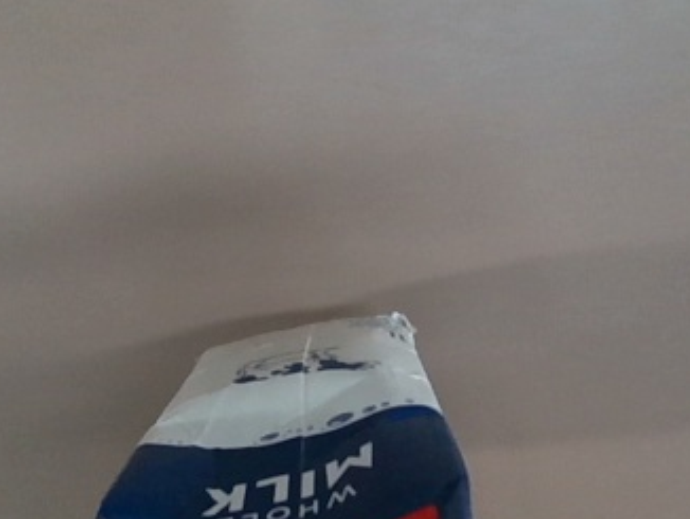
the spot at 324,159 observed depth: 0.327 metres.
estimated depth of the spot at 15,130: 0.326 metres.
the spot at 193,221 camera depth: 0.332 metres.
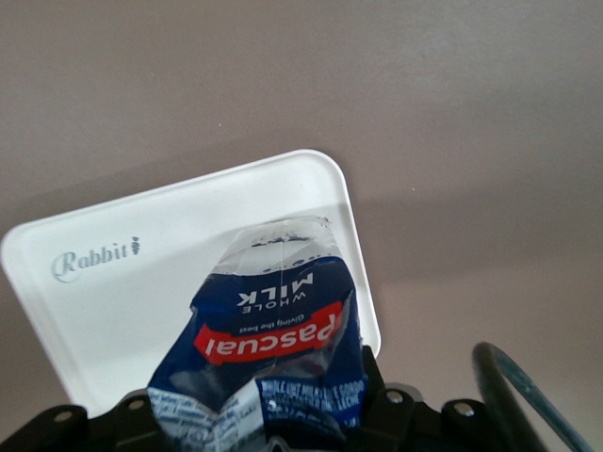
the spot at 93,244 observed depth: 0.306 metres.
estimated depth of the spot at 507,234: 0.324 metres.
the spot at 377,417 camera depth: 0.099 metres.
